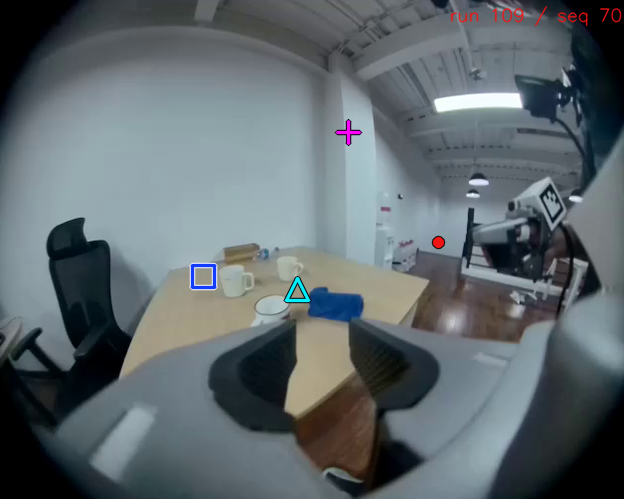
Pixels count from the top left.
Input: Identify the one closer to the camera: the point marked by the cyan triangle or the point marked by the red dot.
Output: the point marked by the cyan triangle
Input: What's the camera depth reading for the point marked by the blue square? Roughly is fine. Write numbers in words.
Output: five hundred seventy-four millimetres
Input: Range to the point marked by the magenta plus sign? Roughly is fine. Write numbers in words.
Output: one thousand eighty-three millimetres
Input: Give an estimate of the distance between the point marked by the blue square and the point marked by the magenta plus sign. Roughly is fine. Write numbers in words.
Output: one thousand four hundred eighty millimetres
